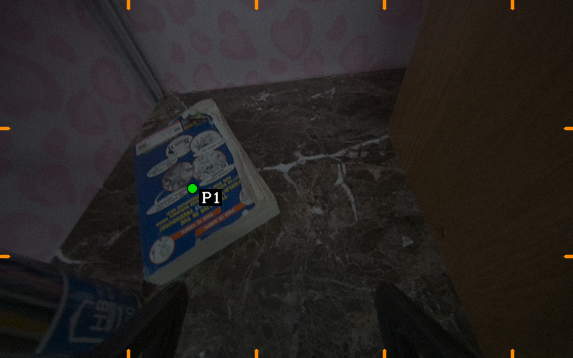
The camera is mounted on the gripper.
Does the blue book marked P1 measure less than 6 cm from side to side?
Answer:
no
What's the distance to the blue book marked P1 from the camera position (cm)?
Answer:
21.2 cm
